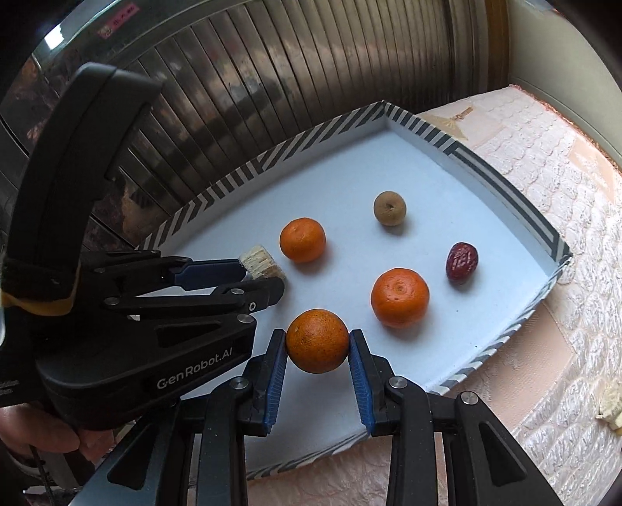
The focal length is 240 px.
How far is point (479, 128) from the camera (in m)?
0.195
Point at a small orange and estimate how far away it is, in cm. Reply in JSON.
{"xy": [400, 294], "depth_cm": 11.9}
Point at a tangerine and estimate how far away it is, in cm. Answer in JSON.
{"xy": [303, 238], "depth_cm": 15.5}
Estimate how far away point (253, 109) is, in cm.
24.3
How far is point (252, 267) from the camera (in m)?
0.152
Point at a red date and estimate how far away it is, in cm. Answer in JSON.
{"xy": [463, 259], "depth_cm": 12.5}
